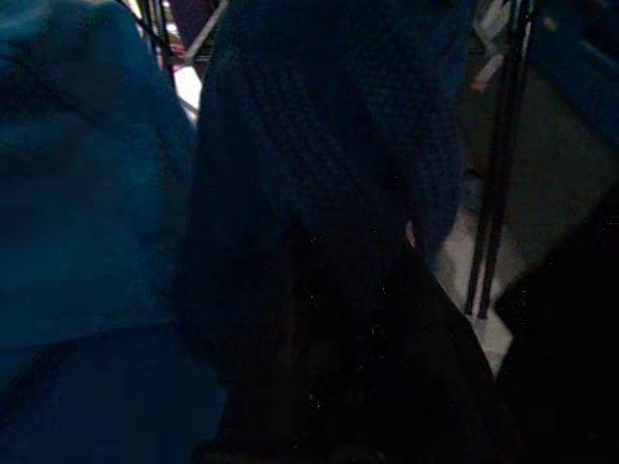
Along the camera's viewing axis, the point at x=273, y=72 is 6.4cm out.
The camera sees the point at x=241, y=98 at a depth of 6.4cm.
The point at x=268, y=65 has a depth from the camera of 6.4cm.
From the viewpoint of this photo, the point at x=252, y=81 is 6.4cm away.
The distance between the camera and the point at x=299, y=137 comes out to 6.3cm.
The distance between the camera and the point at x=344, y=208 comes out to 6.1cm.
